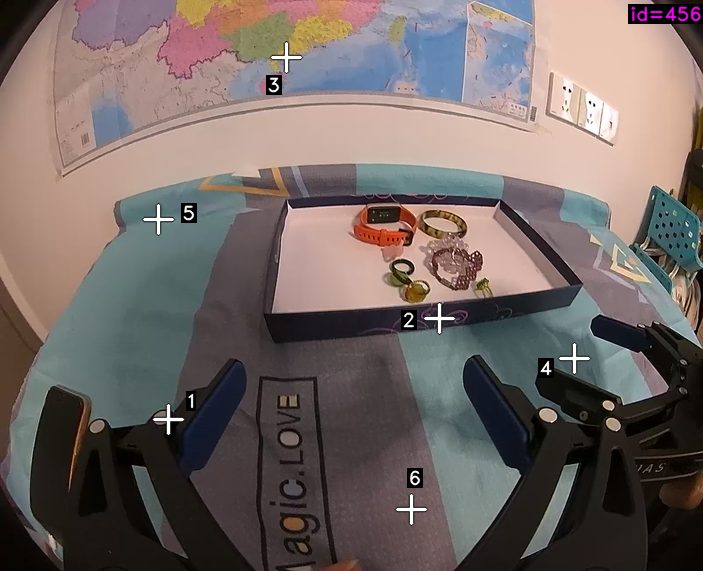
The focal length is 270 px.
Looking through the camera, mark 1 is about 0.060 m away.
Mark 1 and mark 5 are 0.424 m apart.
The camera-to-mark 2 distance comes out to 0.195 m.
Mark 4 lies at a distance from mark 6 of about 0.187 m.
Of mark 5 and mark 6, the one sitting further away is mark 5.
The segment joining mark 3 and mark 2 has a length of 0.372 m.
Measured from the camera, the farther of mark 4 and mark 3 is mark 3.
